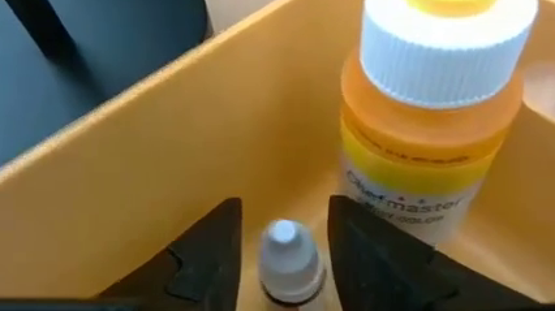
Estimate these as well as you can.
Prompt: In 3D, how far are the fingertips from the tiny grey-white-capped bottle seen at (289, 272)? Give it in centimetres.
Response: 1.3cm

